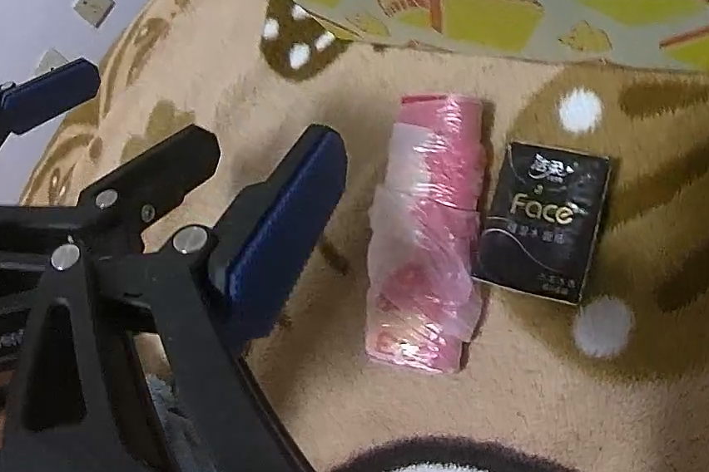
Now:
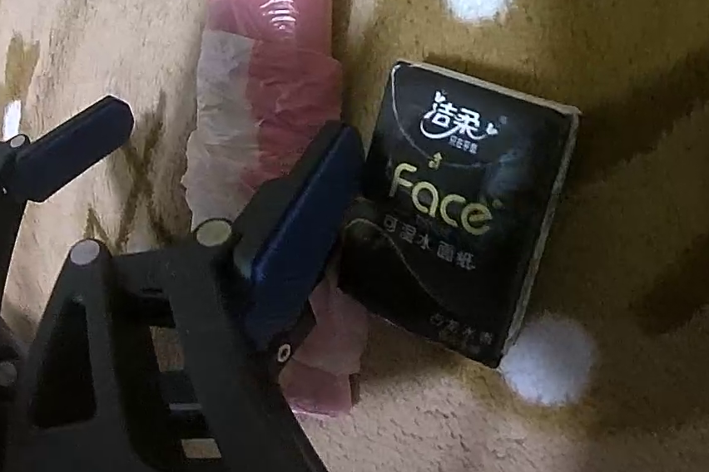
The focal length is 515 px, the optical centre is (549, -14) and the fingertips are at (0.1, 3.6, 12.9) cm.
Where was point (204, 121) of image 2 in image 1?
[392, 177]
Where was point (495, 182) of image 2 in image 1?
[574, 195]
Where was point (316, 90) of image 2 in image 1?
[469, 163]
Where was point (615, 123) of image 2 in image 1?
[646, 186]
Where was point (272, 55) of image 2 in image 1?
[444, 141]
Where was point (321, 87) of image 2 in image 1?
[473, 161]
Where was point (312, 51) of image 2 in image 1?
[469, 140]
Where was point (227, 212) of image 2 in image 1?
[405, 227]
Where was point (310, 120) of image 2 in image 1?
[465, 180]
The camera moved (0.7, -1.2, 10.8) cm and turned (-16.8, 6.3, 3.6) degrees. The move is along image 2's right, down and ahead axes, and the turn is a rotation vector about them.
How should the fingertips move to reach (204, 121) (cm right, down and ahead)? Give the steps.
Match in image 1: (392, 177)
Lens distortion: too large to triangulate
Estimated depth: about 12.3 cm
Right of the camera: about -10.2 cm
Down from the camera: about 4.0 cm
Offset = (right, down, depth) - fingertips = (-10.2, 4.0, 12.3) - (0.1, 3.6, 12.9) = (-10.3, 0.4, -0.6) cm
Would the fingertips close on that exact spot? no
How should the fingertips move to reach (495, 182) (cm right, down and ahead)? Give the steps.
Match in image 1: (574, 195)
Lens distortion: too large to triangulate
Estimated depth: about 10.0 cm
Right of the camera: about -1.1 cm
Down from the camera: about 4.0 cm
Offset = (right, down, depth) - fingertips = (-1.1, 4.0, 10.0) - (0.1, 3.6, 12.9) = (-1.2, 0.4, -2.9) cm
Would the fingertips close on that exact spot? maybe
